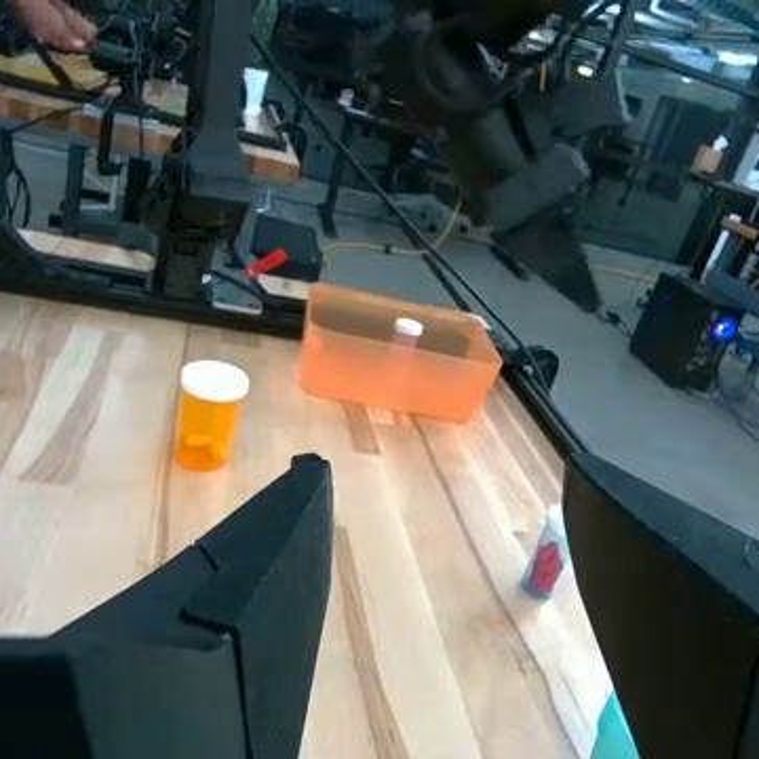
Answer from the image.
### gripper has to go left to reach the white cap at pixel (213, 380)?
yes

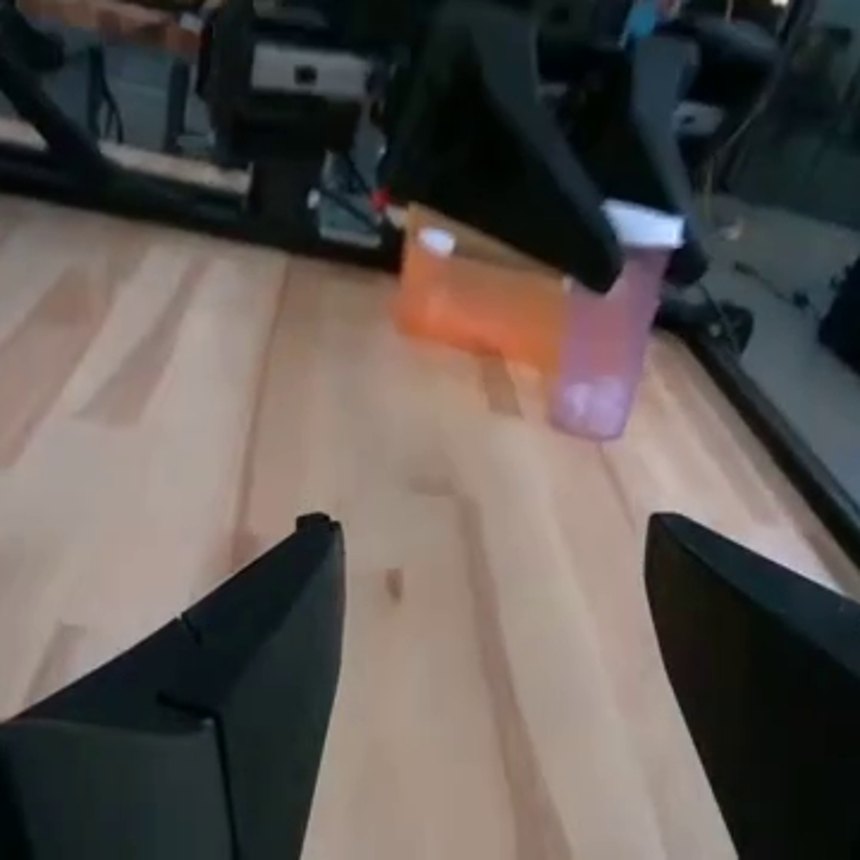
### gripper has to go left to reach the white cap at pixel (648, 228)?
no

